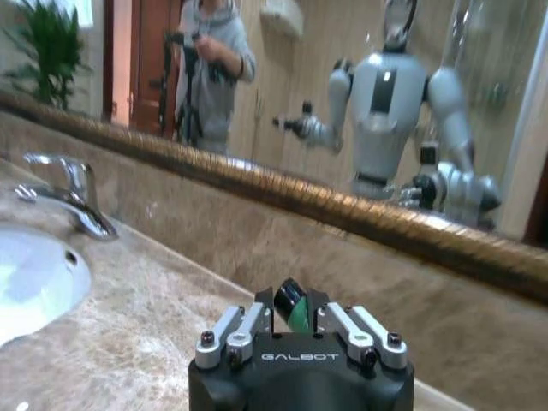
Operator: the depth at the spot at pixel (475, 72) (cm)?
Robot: 211.8cm
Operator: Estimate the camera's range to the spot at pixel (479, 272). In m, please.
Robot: 0.345m
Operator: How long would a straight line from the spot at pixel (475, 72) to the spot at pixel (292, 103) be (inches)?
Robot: 62.4in
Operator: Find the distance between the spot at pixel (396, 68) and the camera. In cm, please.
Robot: 107.6cm
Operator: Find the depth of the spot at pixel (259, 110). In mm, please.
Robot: 2539mm
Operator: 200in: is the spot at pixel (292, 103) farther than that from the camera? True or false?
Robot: false
